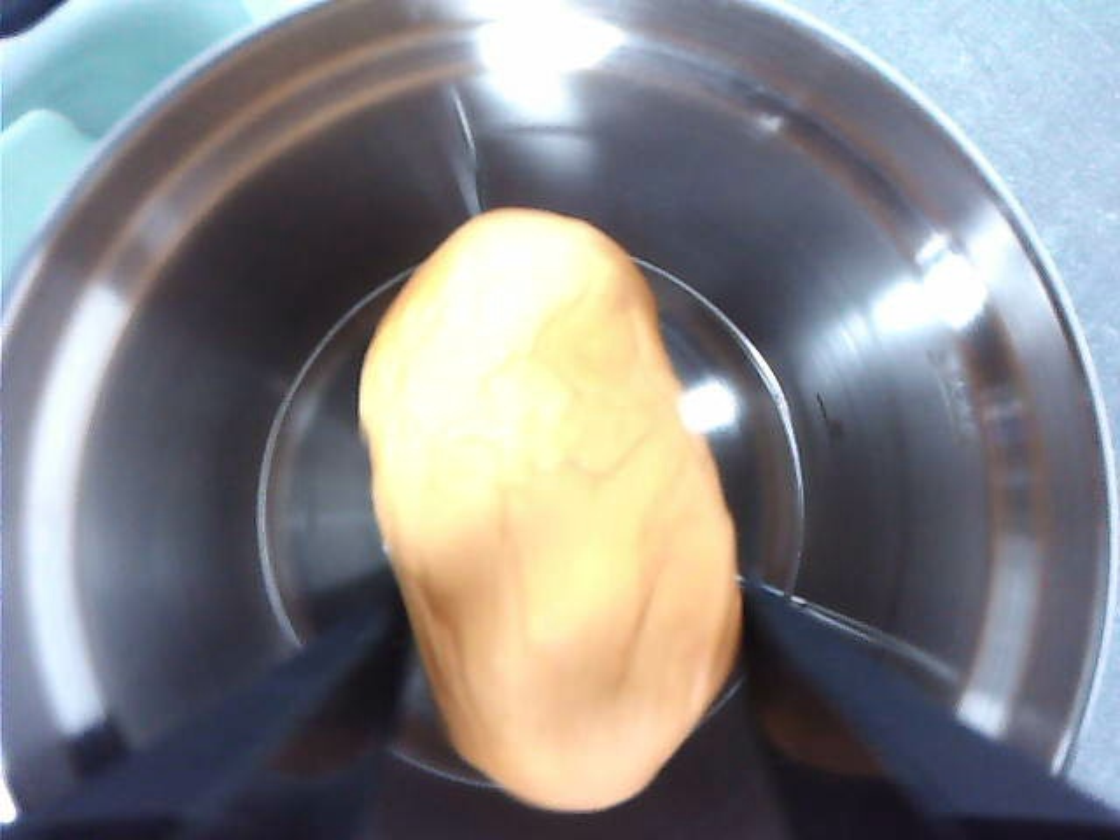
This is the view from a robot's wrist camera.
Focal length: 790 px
I need the width of the potato. I need it in centimeters.
roughly 4.3 cm
Measure longest side of the potato. I need it in centimeters.
I make the potato about 7.4 cm.
how far away is the potato from the camera in this shot
I need it in centimeters.
It's about 9.3 cm away.
